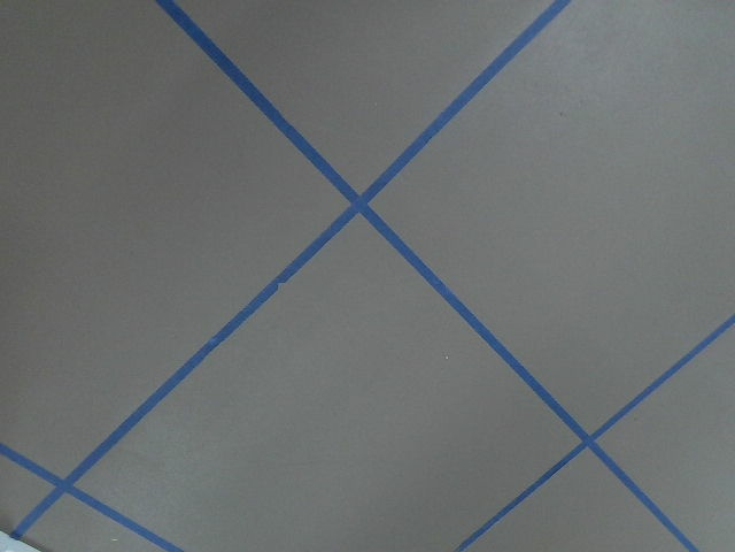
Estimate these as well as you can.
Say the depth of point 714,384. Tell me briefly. Approximately 0.621 meters.
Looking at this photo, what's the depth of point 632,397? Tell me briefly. About 0.605 meters from the camera.
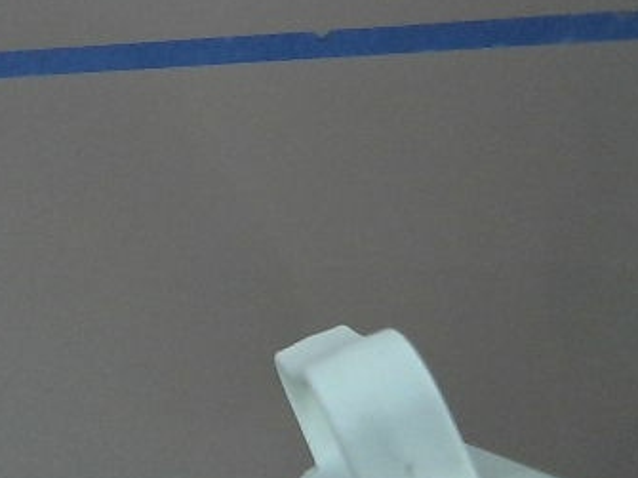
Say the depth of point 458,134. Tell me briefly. Approximately 0.316 meters.
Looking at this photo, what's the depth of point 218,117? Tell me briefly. About 0.319 meters from the camera.
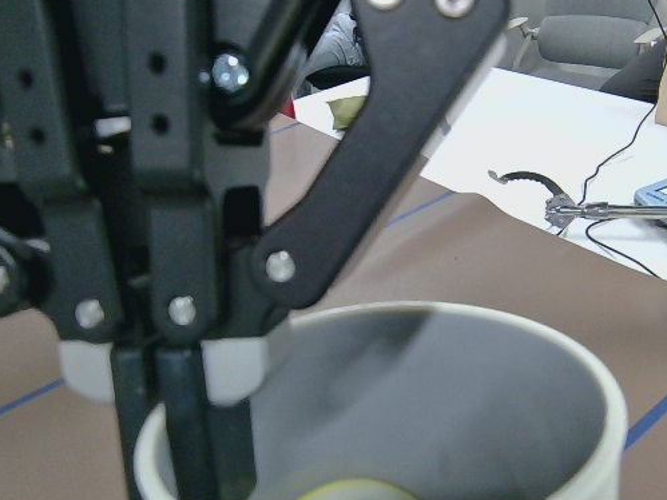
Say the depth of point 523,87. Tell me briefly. Approximately 1.435 meters.
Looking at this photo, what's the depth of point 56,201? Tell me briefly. About 0.129 meters from the camera.
